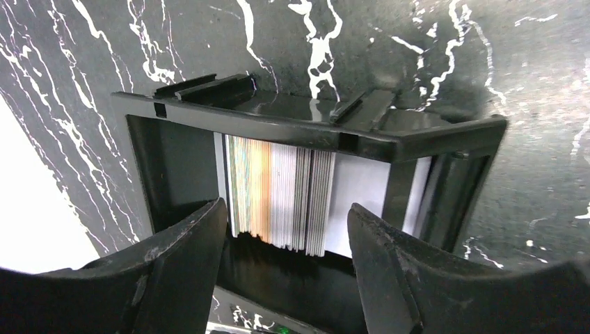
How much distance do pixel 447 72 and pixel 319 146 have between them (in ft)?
0.292

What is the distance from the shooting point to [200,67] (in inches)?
8.46

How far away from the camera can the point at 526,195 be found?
6.34 inches

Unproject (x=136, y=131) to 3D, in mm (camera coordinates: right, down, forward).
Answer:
(-81, -20, 157)

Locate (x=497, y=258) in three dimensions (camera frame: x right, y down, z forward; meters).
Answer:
(0.128, 0.054, 0.182)

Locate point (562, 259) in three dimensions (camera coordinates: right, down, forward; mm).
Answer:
(153, 51, 167)

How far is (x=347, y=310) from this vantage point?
173mm

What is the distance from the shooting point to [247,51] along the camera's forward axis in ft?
0.637

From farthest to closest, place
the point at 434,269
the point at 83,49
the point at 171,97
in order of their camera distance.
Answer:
1. the point at 83,49
2. the point at 171,97
3. the point at 434,269

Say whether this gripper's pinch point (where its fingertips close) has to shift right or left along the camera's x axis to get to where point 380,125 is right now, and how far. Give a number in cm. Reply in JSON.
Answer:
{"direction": "right", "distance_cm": 4.2}

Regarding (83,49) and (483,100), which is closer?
(483,100)

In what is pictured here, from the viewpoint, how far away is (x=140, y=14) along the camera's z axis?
8.56 inches

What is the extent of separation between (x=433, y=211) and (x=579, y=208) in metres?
0.080

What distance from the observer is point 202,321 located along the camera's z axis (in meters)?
0.111

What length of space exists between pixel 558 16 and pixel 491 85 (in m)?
0.035

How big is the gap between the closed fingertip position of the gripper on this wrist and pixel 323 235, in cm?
5.6

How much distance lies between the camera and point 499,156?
0.159m

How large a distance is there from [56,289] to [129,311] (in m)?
0.019

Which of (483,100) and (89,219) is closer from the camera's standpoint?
(483,100)

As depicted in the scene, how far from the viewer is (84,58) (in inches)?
10.32

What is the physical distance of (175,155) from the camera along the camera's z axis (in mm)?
180

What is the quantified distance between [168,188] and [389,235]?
139 millimetres

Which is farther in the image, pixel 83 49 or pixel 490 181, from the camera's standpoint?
pixel 83 49

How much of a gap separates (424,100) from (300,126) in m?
0.087

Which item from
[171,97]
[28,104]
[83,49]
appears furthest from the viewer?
[28,104]

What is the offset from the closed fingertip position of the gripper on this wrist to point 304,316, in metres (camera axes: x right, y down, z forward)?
(0.011, 0.065, 0.020)

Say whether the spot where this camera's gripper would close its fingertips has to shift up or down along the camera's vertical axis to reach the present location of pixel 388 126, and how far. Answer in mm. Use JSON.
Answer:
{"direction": "up", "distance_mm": 38}
